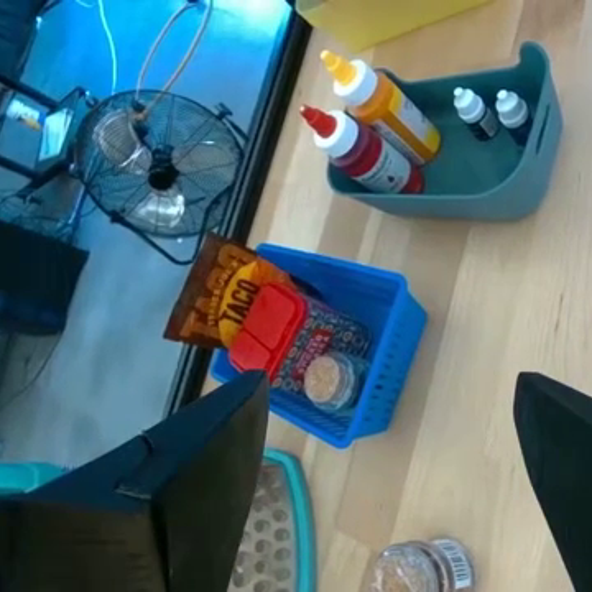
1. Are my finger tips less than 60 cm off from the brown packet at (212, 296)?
Yes
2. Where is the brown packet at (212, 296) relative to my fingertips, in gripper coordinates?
10.0 cm to the left, 6.8 cm down, 25.2 cm forward
